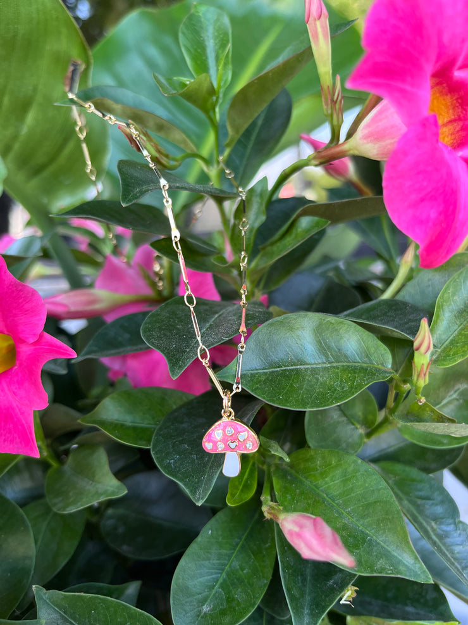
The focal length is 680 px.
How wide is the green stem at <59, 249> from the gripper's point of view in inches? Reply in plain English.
In reality, the green stem at <59, 249> is 0.3 in wide.

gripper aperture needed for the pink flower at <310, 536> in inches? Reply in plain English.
For the pink flower at <310, 536>, the width is 0.4 in.

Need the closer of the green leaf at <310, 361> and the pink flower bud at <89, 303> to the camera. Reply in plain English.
For the green leaf at <310, 361> versus the pink flower bud at <89, 303>, closer to the camera is the green leaf.

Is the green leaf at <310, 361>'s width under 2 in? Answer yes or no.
Yes.

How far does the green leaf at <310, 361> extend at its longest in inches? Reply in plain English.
Based on the photo, the length of the green leaf at <310, 361> is estimated at 1.9 in.

